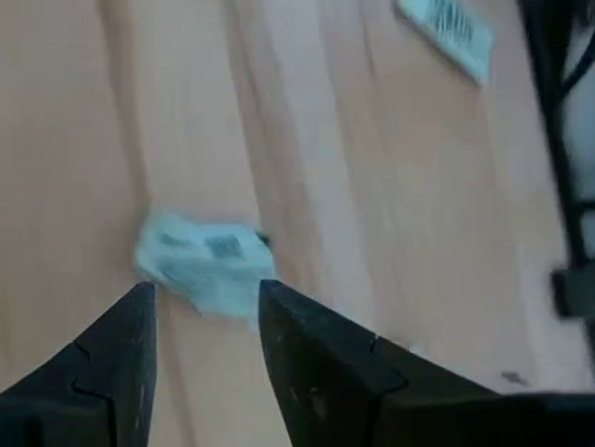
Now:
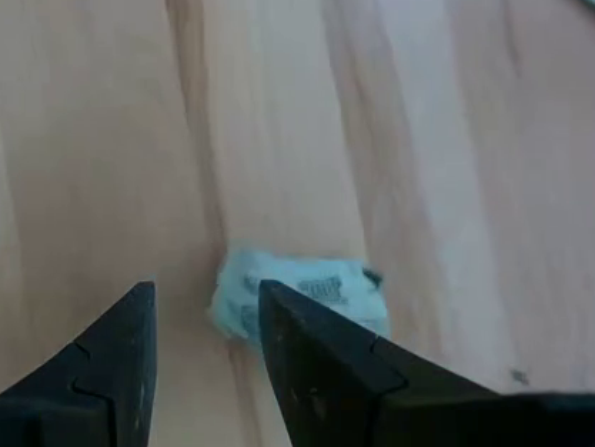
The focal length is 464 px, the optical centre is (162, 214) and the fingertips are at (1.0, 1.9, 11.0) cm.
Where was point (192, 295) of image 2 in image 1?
[120, 248]
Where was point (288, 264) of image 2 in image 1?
[197, 226]
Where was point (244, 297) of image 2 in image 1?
[163, 250]
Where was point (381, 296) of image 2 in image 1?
[270, 252]
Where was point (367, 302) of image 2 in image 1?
[258, 256]
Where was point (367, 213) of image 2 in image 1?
[260, 188]
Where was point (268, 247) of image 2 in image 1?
[181, 212]
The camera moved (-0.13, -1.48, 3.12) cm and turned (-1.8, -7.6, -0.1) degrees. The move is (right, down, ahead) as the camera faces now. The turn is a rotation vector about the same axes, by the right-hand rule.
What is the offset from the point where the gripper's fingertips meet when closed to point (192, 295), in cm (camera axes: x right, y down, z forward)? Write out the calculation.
Match in image 1: (120, 248)
Lens distortion: small
Corrected for the turn = (120, 248) rotated by (1.8, 7.6, 0.1) degrees = (182, 233)
Shift in y = 233 - 295 = -62 px
Pixels from centre = 233 - 214 = 19 px
Depth = (focal length × move down - pixels from centre × move ahead) / shift = (464 × (-1.48) - 19 × 3.12) / (-62) = (-686.72 - 59.28) / (-62) = -746 / (-62) = 12.0 cm
Right of the camera = (x - centre x) × depth / focal length = (192 - 162) × 12.0 / 464 = 0.8 cm
Down from the camera = (y - centre y) × depth / focal length = (295 - 214) × 12.0 / 464 = 2.1 cm
From the fingertips = (right, down, depth) - fingertips = (0.8, 2.1, 12.0) - (1.0, 1.9, 11.0) = (-0.2, 0.2, 1.0) cm
Between the fingers? maybe
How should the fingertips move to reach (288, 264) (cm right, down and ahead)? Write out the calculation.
Match in image 1: (197, 226)
Lens distortion: small
Corrected for the turn = (197, 226) rotated by (1.8, 7.6, 0.1) degrees = (260, 212)
Shift in y = 212 - 264 = -52 px
Pixels from centre = 212 - 214 = -2 px
Depth = (focal length × move down - pixels from centre × move ahead) / shift = (464 × (-1.48) - (-2) × 3.12) / (-52) = (-686.72 - (-6.24)) / (-52) = -680.48 / (-52) = 13.1 cm
Right of the camera = (x - centre x) × depth / focal length = (288 - 162) × 13.1 / 464 = 3.6 cm
Down from the camera = (y - centre y) × depth / focal length = (264 - 214) × 13.1 / 464 = 1.4 cm
From the fingertips = (right, down, depth) - fingertips = (3.6, 1.4, 13.1) - (1.0, 1.9, 11.0) = (2.6, -0.5, 2.1) cm
Between the fingers? no
